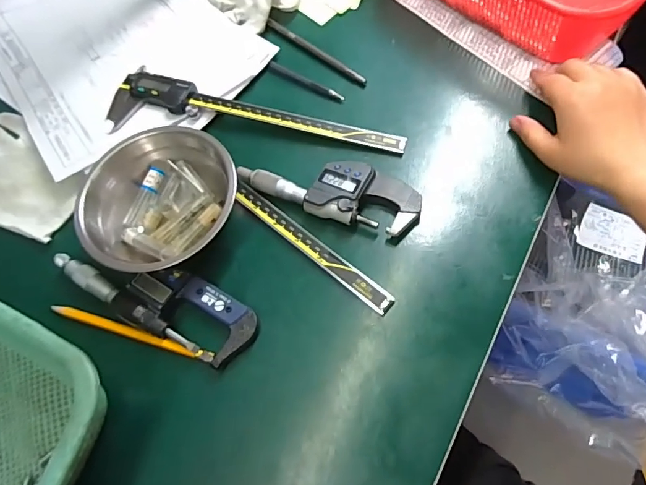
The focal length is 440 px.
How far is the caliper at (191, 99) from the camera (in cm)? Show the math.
Edges: (108, 113), (405, 139)
Actual span ≈ 28.5 cm
Span in pixels = √((405 − 108)² + (139 − 113)²) = 298 px
Depth = focal length × actual span ÷ span in pixels = 440 × 28.5 ÷ 298 = 42.1 cm
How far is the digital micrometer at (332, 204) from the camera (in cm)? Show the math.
Edges: (238, 167), (415, 226)
Actual span ≈ 16.1 cm
Span in pixels = √((415 − 238)² + (226 − 167)²) = 187 px
Depth = focal length × actual span ÷ span in pixels = 440 × 16.1 ÷ 187 = 37.9 cm
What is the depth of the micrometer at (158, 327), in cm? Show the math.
Edges: (56, 253), (235, 355)
Actual span ≈ 16.7 cm
Span in pixels = √((235 − 56)² + (355 − 253)²) = 206 px
Depth = focal length × actual span ÷ span in pixels = 440 × 16.7 ÷ 206 = 35.7 cm
